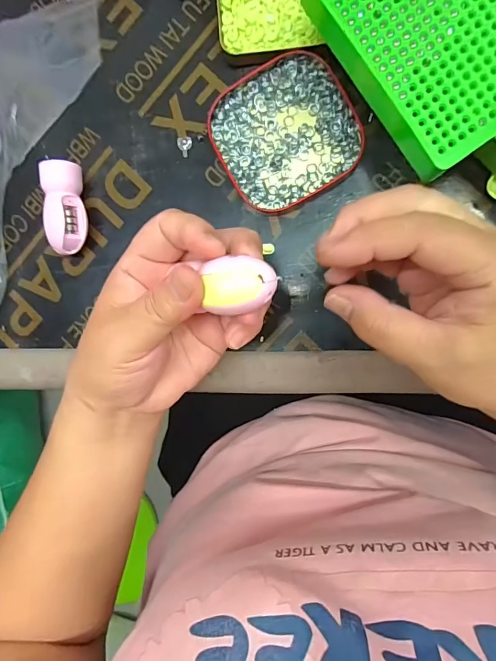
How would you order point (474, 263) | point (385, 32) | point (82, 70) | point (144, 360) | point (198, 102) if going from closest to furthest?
point (474, 263) → point (144, 360) → point (385, 32) → point (82, 70) → point (198, 102)

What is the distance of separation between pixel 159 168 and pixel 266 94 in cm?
9.9

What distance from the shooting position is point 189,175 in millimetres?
321

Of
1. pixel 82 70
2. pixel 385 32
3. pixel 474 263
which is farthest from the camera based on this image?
pixel 82 70

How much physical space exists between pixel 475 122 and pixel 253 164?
148 mm

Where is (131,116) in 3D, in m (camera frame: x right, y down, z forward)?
(-0.093, -0.171, 0.325)

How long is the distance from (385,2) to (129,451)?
33.3cm

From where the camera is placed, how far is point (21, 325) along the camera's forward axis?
13.49 inches

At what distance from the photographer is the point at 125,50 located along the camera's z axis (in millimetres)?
322

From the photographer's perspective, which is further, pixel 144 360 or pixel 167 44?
pixel 167 44

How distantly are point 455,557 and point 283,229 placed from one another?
23.3 centimetres

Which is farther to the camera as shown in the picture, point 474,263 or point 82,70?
point 82,70

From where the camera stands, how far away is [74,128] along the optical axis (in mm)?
334

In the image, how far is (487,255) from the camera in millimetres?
175

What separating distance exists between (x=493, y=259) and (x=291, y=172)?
17.7cm

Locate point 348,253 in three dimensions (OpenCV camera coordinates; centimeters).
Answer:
(4.7, -3.6, 19.2)

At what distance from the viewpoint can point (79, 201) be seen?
316 mm

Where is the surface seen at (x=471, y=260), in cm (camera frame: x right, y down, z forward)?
(9.6, -3.0, 17.6)

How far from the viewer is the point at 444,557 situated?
194 millimetres

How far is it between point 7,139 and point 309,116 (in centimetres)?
23.9

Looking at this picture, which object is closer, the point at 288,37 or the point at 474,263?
the point at 474,263

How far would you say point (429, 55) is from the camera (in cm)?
25.3

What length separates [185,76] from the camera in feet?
1.041
